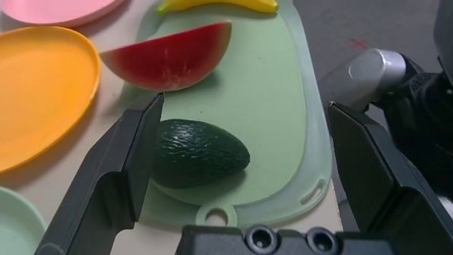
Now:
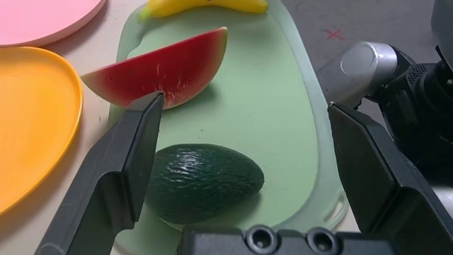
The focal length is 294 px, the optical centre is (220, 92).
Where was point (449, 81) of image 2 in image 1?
[449, 91]
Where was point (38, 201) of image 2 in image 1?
[54, 160]
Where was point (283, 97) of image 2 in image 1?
[280, 90]
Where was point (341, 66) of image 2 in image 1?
[349, 71]
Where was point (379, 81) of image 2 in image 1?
[385, 88]
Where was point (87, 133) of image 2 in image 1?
[101, 106]
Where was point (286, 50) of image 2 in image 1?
[290, 48]
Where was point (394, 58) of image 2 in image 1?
[402, 66]
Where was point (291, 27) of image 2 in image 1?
[297, 27]
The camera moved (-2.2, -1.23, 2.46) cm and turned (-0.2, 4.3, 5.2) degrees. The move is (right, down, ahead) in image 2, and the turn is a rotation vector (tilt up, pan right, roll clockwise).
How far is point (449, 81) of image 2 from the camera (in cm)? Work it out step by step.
In image 1: (449, 91)
Lens distortion: small
Corrected for the turn = (449, 91) rotated by (0.2, -4.3, -5.2) degrees = (414, 71)
Parallax in x = 414 - 449 = -35 px
Pixels from centre = 414 - 220 = 194 px
Depth = (focal length * move right - pixels from centre * move ahead) / parallax = (294 * (-2.2) - 194 * 2.46) / (-35) = (-646.8 - 477.24) / (-35) = -1124.04 / (-35) = 32.1 cm
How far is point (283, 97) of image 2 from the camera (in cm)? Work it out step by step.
In image 1: (280, 90)
Lens distortion: small
Corrected for the turn = (280, 90) rotated by (0.2, -4.3, -5.2) degrees = (257, 85)
Parallax in x = 257 - 283 = -26 px
Pixels from centre = 257 - 220 = 37 px
Depth = (focal length * move right - pixels from centre * move ahead) / parallax = (294 * (-2.2) - 37 * 2.46) / (-26) = (-646.8 - 91.02) / (-26) = -737.82 / (-26) = 28.4 cm
